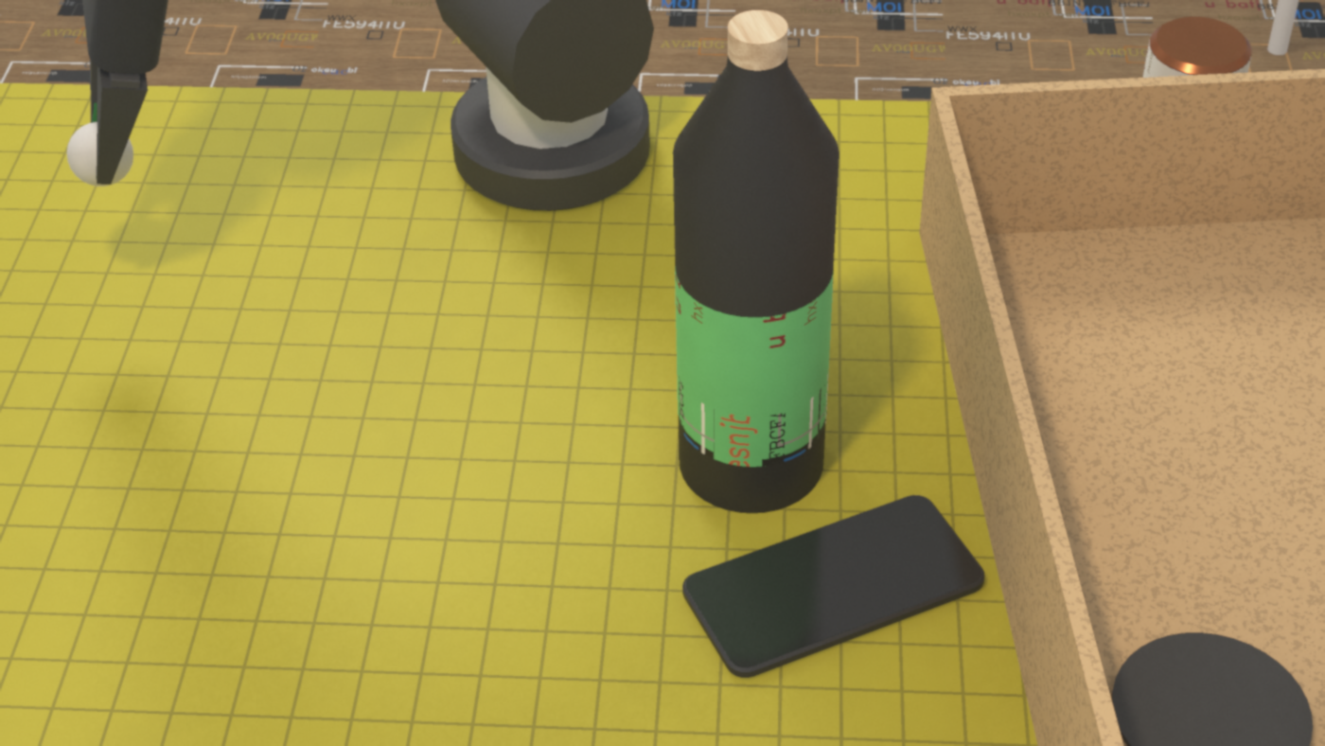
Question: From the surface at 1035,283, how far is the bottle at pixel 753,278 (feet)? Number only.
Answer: 1.1

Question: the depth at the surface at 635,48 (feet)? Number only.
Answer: 4.5

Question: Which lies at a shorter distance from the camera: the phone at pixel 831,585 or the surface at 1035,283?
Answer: phone at pixel 831,585

